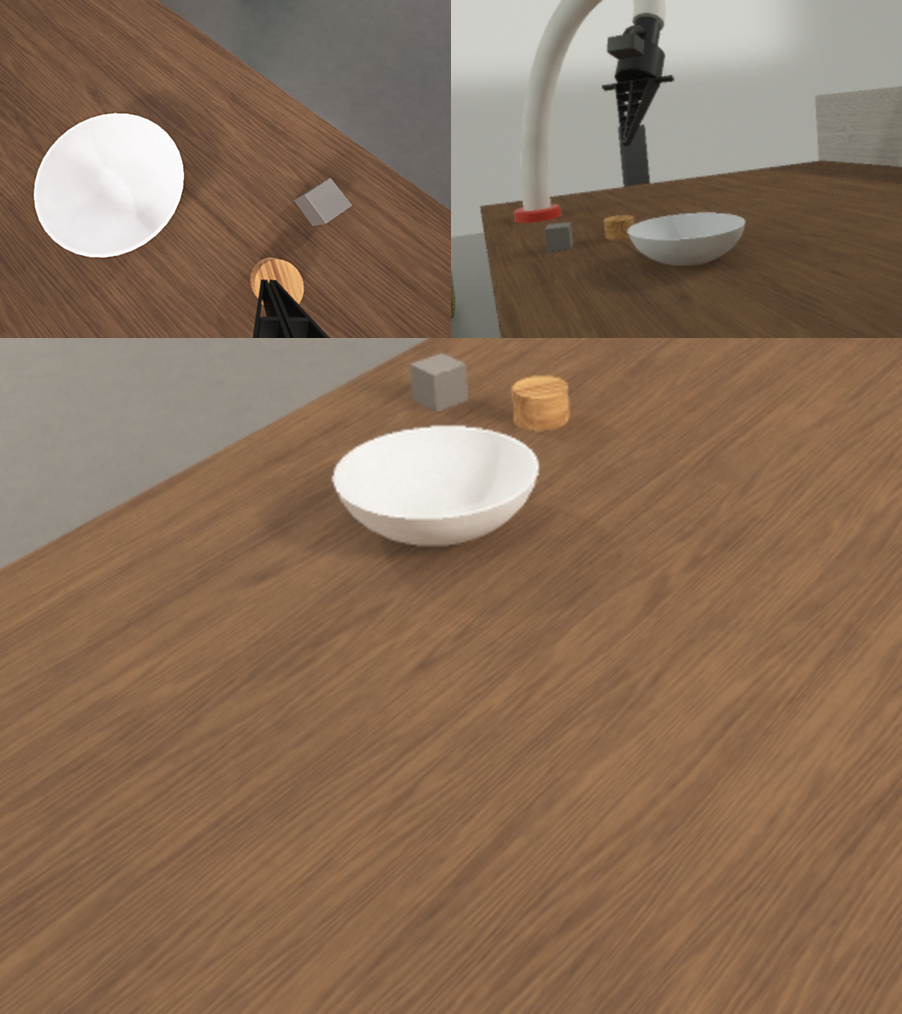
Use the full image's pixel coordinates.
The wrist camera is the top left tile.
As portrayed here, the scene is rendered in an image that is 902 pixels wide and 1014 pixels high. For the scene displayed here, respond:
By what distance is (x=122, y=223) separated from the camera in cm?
25.1

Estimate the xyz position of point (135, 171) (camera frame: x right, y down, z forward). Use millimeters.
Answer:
(-107, 3, 270)

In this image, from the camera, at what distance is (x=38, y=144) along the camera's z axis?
0.278 metres

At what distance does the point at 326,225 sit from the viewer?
0.878 ft

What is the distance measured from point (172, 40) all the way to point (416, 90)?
144.2cm

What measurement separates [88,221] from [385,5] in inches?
75.81

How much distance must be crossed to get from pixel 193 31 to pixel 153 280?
33.6 cm

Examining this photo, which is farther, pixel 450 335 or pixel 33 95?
pixel 33 95

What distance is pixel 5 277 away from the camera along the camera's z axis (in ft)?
0.760

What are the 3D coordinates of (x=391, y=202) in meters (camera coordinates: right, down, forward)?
(0.189, 0.040, 0.280)

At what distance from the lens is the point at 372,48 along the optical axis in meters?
1.355

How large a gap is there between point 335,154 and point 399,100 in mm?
1268

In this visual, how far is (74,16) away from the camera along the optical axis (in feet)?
1.123

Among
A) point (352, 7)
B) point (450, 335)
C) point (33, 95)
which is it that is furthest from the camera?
point (352, 7)

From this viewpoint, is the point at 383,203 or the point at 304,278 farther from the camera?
the point at 383,203

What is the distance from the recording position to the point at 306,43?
4.411ft

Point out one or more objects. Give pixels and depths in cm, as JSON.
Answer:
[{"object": "bowl", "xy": [108, 185], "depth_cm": 26.4}, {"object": "cube", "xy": [323, 202], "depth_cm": 24.0}, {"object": "cylinder", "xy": [278, 273], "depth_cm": 22.3}]

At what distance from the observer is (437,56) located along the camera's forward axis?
135.9 cm
